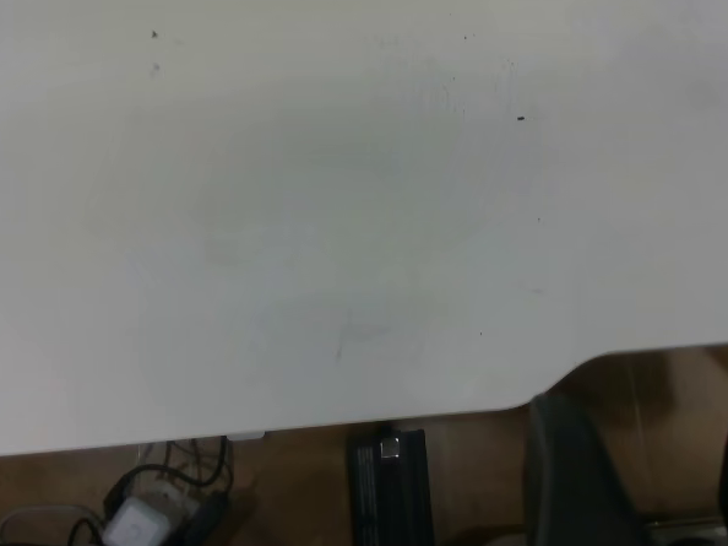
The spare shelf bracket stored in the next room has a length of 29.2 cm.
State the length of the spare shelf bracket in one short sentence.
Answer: The spare shelf bracket is 29.2 cm long.
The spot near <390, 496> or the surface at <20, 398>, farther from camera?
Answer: the spot near <390, 496>
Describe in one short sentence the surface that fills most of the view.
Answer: It is a mostly bare, off-white tabletop with a few small dark marks.
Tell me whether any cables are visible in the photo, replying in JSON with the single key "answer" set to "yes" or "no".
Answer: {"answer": "yes"}
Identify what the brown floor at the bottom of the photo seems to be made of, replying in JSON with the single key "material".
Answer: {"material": "wood"}
